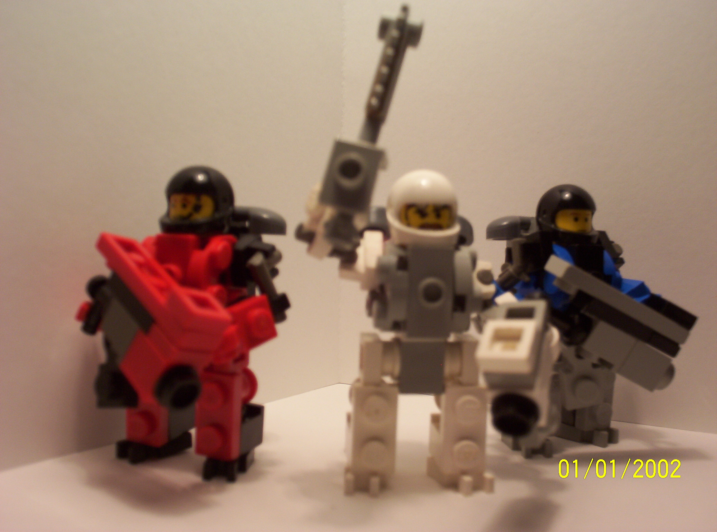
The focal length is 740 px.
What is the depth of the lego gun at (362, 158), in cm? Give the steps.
Edges: (417, 23), (322, 257)
Actual span ≈ 4.1 cm
Apparent span = √((417 - 322)² + (257 - 23)²) = 253 px
Distance from the camera = focal length · actual span / apparent span = 740 · 4.1 / 253 = 12.0 cm
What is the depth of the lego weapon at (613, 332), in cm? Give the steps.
Edges: (545, 264), (684, 341)
Actual span ≈ 3.3 cm
Apparent span = √((684 - 545)² + (341 - 264)²) = 159 px
Distance from the camera = focal length · actual span / apparent span = 740 · 3.3 / 159 = 15.4 cm
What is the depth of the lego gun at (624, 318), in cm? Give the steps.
Edges: (545, 265), (685, 341)
Actual span ≈ 3.3 cm
Apparent span = √((685 - 545)² + (341 - 265)²) = 159 px
Distance from the camera = focal length · actual span / apparent span = 740 · 3.3 / 159 = 15.4 cm
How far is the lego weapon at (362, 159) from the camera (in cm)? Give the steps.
Edges: (418, 23), (322, 257)
Actual span ≈ 4.2 cm
Apparent span = √((418 - 322)² + (257 - 23)²) = 253 px
Distance from the camera = focal length · actual span / apparent span = 740 · 4.2 / 253 = 12.3 cm
